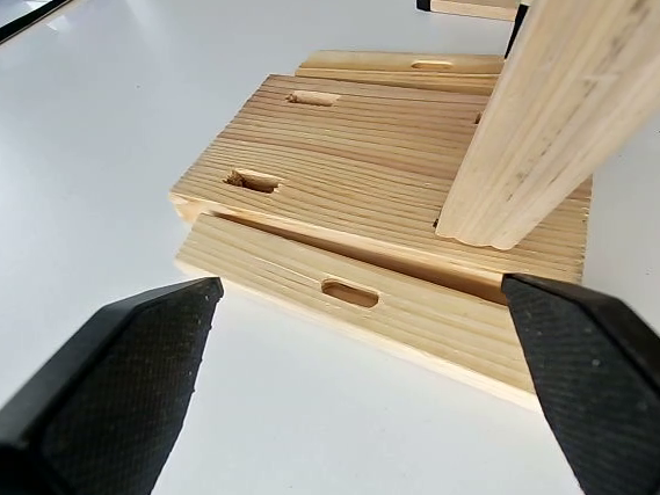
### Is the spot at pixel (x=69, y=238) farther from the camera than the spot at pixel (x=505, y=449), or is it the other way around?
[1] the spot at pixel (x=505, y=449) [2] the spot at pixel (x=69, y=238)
[2]

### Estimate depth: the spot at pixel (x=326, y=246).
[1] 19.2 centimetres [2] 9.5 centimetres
[1]

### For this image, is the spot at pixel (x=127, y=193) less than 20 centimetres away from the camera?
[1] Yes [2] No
[2]

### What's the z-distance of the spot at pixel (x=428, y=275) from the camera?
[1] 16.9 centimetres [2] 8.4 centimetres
[1]

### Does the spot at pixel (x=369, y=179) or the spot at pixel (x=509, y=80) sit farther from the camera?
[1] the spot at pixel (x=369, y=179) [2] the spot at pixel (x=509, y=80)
[1]

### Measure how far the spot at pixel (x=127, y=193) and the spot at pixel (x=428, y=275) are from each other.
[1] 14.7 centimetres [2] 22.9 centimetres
[2]

